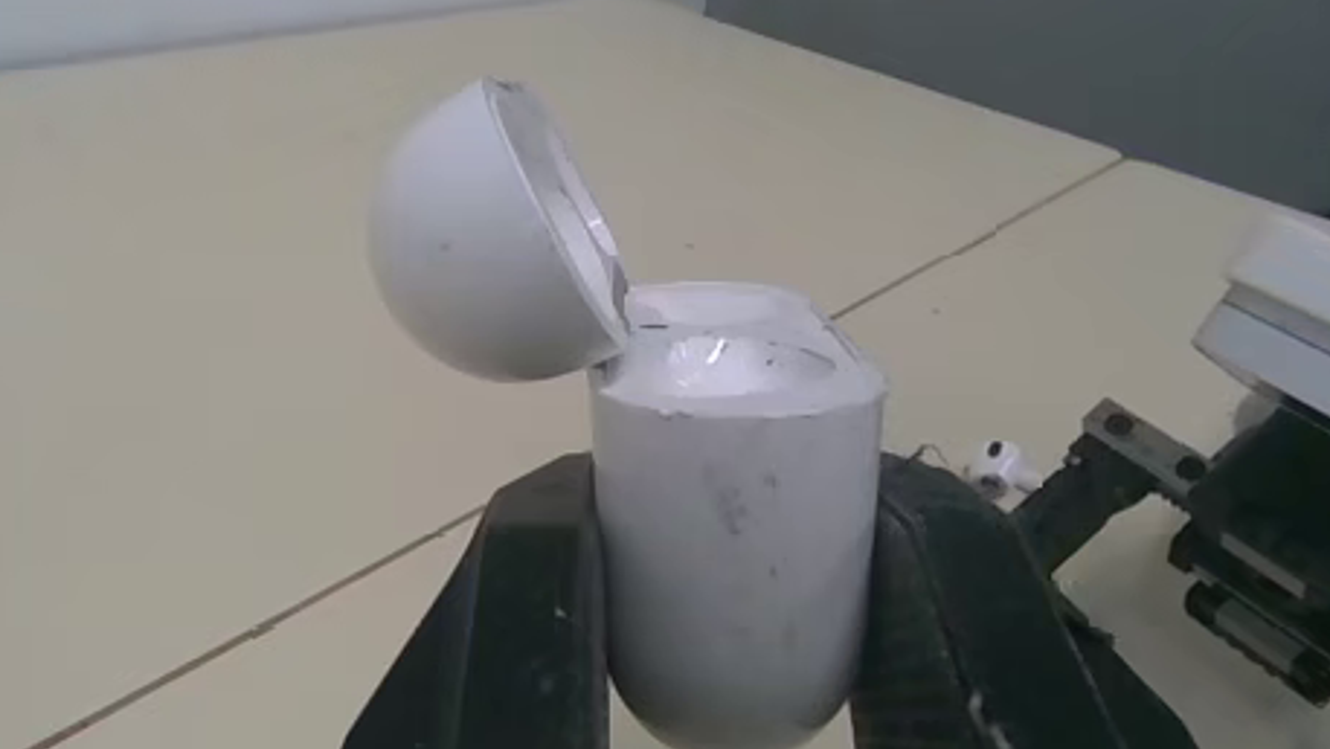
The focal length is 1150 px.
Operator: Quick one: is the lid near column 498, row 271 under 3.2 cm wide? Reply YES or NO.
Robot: YES
